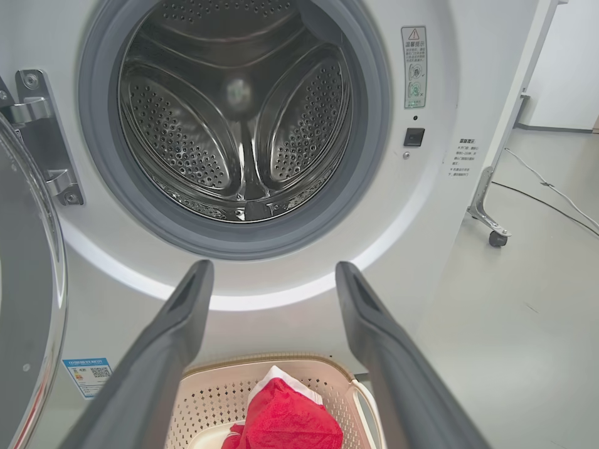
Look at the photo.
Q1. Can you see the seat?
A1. no

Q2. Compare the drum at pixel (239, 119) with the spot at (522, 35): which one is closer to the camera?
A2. the spot at (522, 35)

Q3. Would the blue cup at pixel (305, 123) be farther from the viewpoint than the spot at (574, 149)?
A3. can't see any blue cup

